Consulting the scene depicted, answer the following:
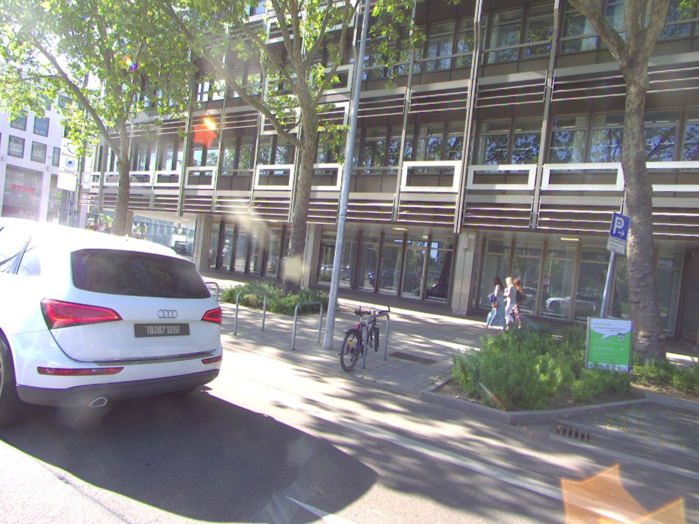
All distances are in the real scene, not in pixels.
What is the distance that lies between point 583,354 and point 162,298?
8.05m

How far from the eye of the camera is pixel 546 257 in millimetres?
17890

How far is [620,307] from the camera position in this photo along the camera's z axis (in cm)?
1655

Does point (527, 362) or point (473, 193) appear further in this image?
point (473, 193)

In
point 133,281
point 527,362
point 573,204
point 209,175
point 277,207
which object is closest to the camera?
point 133,281

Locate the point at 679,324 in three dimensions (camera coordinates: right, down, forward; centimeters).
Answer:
(1182, 215, 1553)

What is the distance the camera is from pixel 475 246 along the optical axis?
1668cm

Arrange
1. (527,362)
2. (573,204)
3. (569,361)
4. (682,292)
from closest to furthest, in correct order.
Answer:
1. (527,362)
2. (569,361)
3. (573,204)
4. (682,292)

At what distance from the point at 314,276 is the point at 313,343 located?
467 inches

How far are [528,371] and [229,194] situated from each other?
17.5m

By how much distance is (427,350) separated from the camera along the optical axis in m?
9.37

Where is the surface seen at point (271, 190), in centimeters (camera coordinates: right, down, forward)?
(-359, -315, 1987)

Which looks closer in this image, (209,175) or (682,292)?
(682,292)

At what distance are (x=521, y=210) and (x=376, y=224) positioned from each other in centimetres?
603

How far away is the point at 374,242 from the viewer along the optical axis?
26205mm

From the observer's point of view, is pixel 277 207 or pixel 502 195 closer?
pixel 502 195

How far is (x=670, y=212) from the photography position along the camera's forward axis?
13.3 metres

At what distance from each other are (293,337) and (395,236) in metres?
15.3

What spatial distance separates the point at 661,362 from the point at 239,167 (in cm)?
2163

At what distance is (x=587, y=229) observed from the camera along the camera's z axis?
44.2ft

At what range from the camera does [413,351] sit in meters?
9.08

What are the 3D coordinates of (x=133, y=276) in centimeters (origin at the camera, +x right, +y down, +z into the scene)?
(-210, 14, 416)

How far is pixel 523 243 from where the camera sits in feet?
63.5
